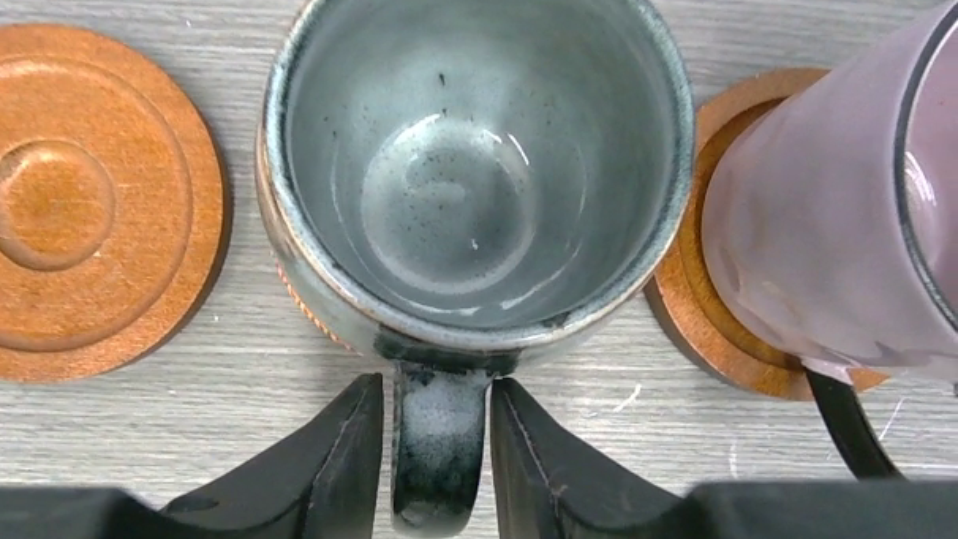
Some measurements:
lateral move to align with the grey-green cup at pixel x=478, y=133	Right: 11 millimetres.
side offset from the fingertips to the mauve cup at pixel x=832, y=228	Right: 86 millimetres.
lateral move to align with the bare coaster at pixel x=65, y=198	Left: 117 millimetres.
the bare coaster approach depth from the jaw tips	71 millimetres.
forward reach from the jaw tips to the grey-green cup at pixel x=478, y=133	52 millimetres.
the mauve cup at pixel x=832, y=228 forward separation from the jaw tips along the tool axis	17 millimetres.
